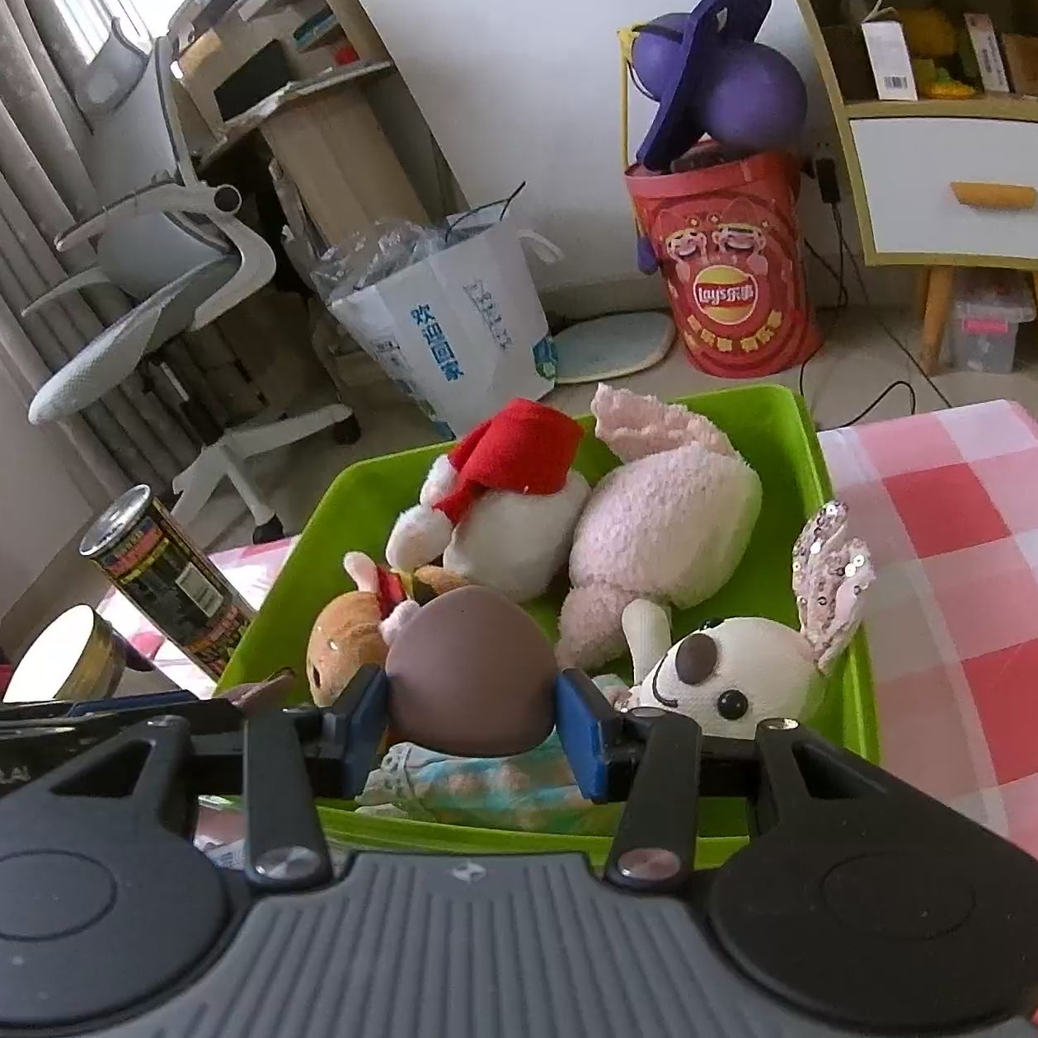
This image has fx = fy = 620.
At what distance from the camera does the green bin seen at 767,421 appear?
Roughly 25.1cm
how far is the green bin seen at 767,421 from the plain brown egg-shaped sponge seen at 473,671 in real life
Roughly 19.9cm
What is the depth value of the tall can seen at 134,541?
Roughly 28.3cm
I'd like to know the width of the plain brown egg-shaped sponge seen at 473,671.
Roughly 3.8cm
